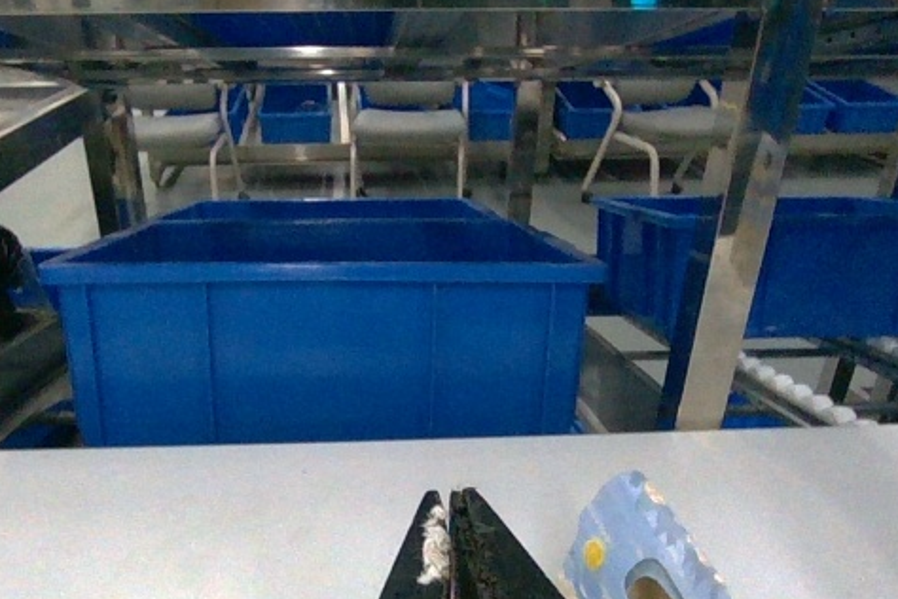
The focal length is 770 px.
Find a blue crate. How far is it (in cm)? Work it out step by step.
Pixel: (216, 330)
Endpoints: (64, 328), (583, 315)
Apparent size = √((583 − 64)² + (328 − 315)²) = 519 px
True size ≈ 43.8 cm
Depth = focal length × true size ÷ apparent size = 770 × 43.8 ÷ 519 = 65.0 cm
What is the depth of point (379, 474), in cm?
56.9
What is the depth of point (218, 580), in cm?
47.8
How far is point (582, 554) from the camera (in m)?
0.34
